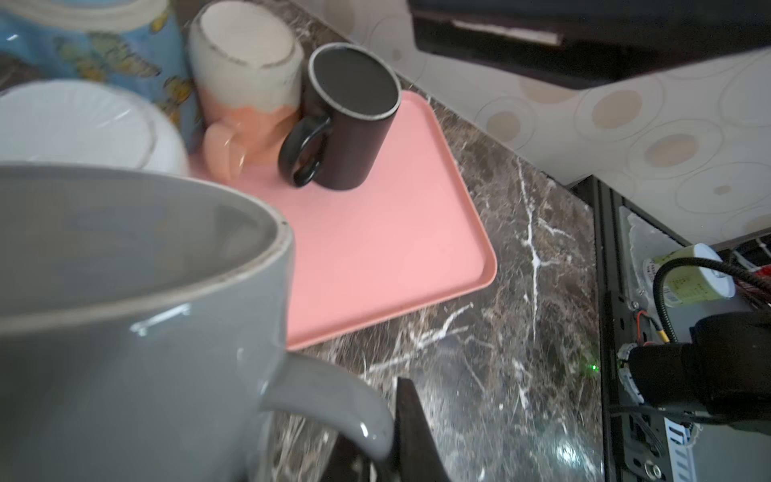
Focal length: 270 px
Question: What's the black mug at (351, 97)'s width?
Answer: ~0.071 m

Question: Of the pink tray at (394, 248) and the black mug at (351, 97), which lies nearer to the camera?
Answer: The black mug

